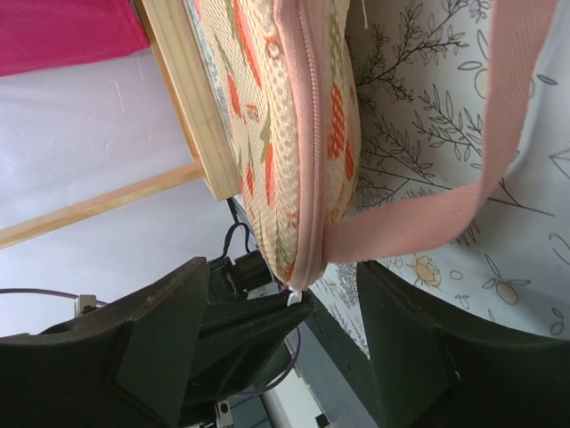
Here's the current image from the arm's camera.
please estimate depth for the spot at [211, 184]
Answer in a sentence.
The camera is 0.560 meters from the spot at [211, 184].
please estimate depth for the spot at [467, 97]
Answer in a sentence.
The camera is 0.113 meters from the spot at [467, 97].
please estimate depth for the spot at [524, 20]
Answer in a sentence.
The camera is 0.085 meters from the spot at [524, 20].
